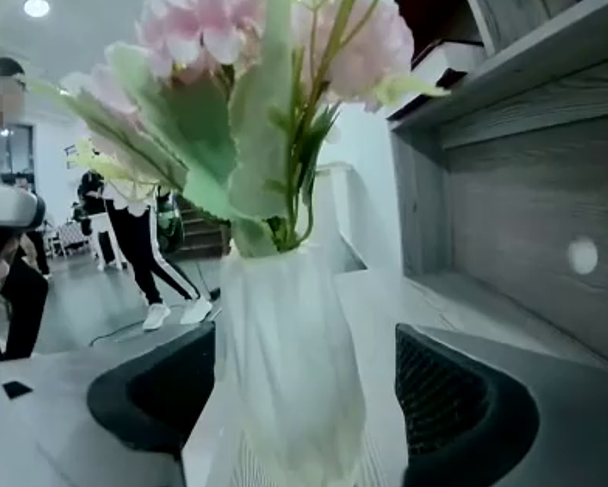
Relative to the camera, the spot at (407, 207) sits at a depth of 48.4 centimeters.
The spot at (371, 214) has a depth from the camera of 123.7 centimeters.
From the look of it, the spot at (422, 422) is 6.7 centimeters from the camera.
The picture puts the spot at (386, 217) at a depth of 99.7 centimeters.
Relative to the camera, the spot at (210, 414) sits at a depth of 23.8 centimeters.
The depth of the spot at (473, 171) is 38.1 centimeters.
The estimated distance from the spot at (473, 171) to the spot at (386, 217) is 61.8 centimeters.
